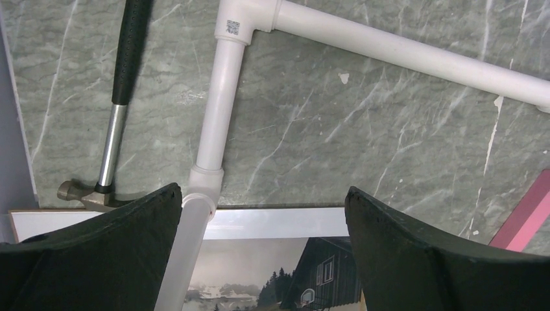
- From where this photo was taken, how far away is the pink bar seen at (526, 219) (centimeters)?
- 32.5 cm
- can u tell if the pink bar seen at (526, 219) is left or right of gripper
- Right
